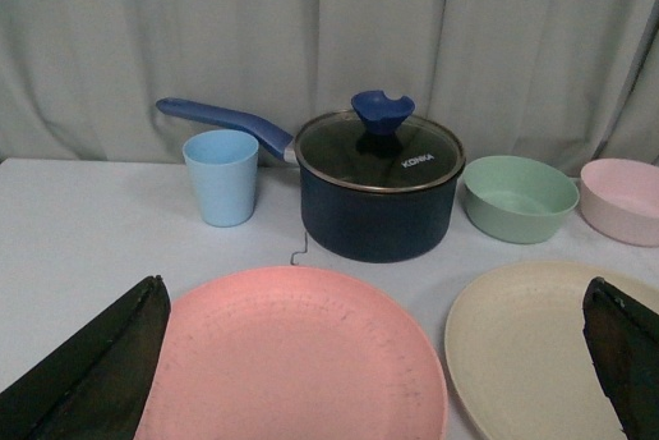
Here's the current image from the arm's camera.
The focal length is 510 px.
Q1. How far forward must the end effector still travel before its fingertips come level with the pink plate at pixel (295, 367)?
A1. The pink plate at pixel (295, 367): 18.7 centimeters.

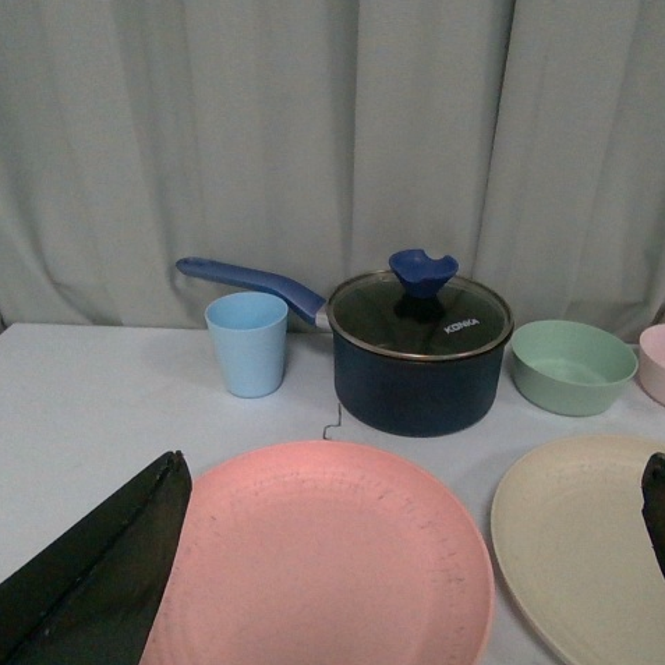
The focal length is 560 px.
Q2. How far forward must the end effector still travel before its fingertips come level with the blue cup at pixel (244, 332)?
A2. The blue cup at pixel (244, 332): 35.0 centimeters.

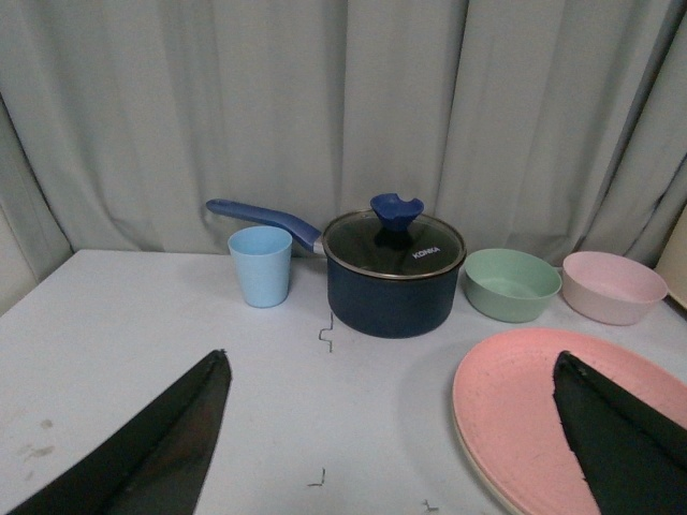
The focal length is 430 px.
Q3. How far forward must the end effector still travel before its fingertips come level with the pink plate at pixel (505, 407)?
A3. The pink plate at pixel (505, 407): 20.3 centimeters.

